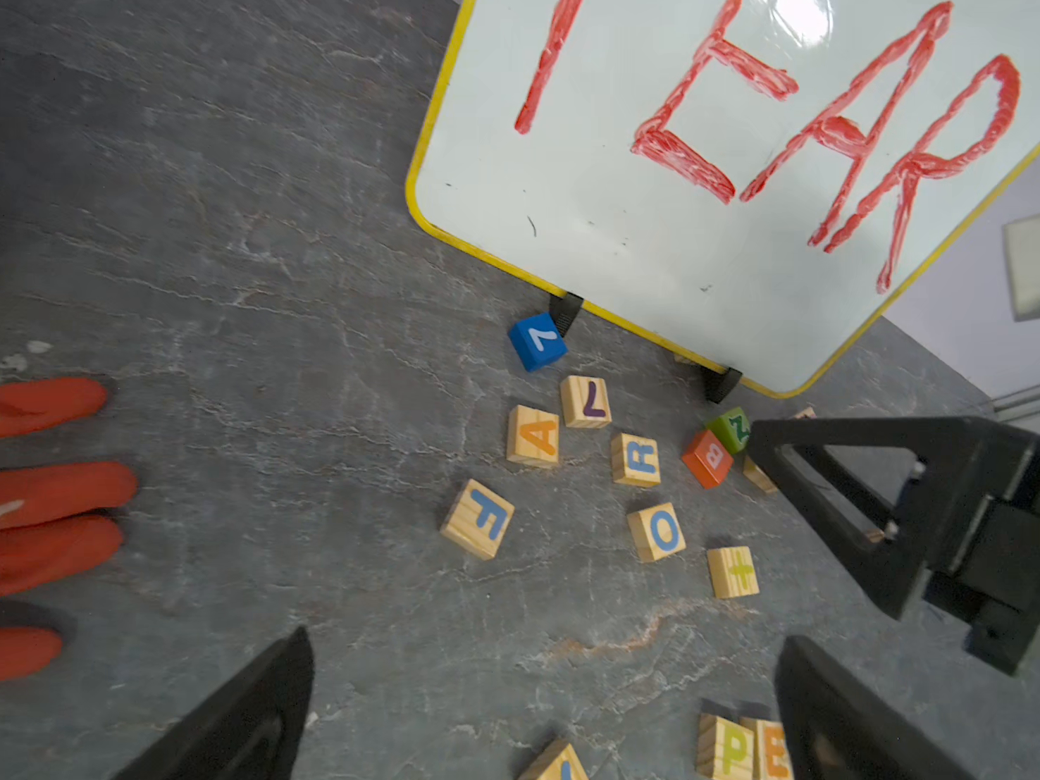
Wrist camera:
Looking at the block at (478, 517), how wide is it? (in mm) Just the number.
31
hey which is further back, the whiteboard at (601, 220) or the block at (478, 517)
whiteboard
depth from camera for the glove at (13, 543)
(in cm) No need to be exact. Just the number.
17
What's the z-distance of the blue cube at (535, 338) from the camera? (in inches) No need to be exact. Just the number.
13
